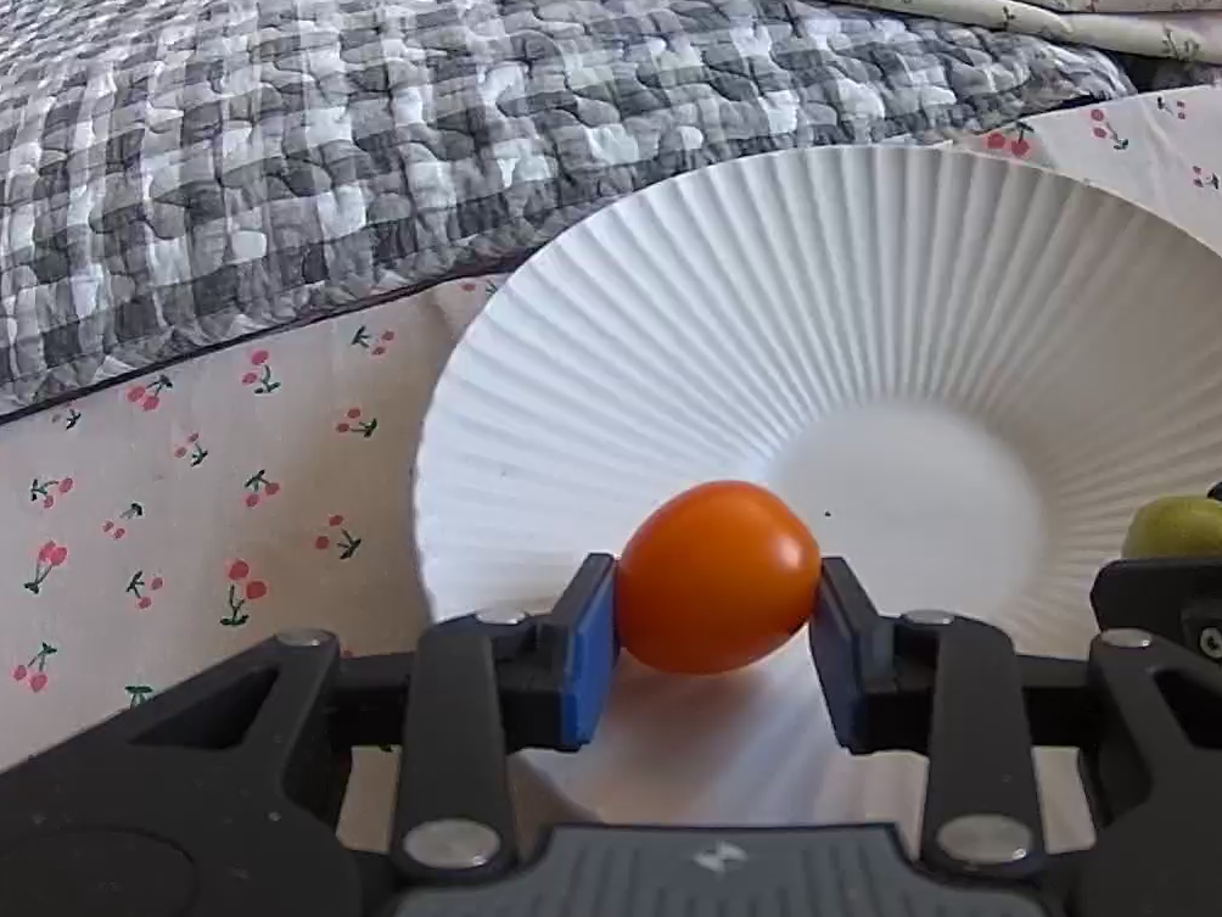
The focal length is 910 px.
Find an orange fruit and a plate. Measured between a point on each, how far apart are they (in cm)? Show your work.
Orange fruit: pixel (718, 577), depth: about 14.2 cm
Plate: pixel (852, 277), depth: about 25.2 cm
Difference across the image: about 7.0 cm
Depth difference = 25.2 - 14.2 = 11.0 cm
Total distance = sqrt(difference across the image^2 + depth difference^2) = sqrt(7.0^2 + 11.0^2) = 13.0 cm
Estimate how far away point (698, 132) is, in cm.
30.3
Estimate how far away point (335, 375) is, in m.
0.259
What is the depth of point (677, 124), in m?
0.303
